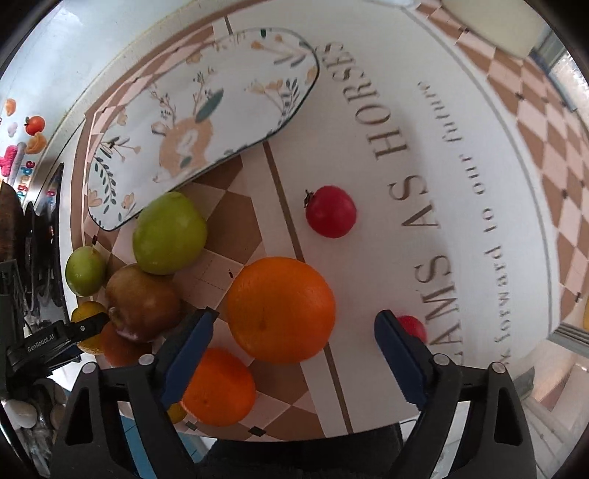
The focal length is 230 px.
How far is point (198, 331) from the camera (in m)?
0.091
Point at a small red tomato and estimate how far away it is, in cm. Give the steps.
Position in the image: (330, 206)
Edge pixels: (322, 187), (339, 237)
Span in pixels = sqrt((339 - 322)^2 + (237 - 187)^2) = 53 px
True span: about 3.2 cm
Depth = focal length * true span / span in pixels = 230 * 3.2 / 53 = 13.9 cm
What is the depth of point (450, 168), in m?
0.137
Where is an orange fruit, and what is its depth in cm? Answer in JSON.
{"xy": [281, 305], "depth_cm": 11.7}
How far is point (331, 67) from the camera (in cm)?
15.7
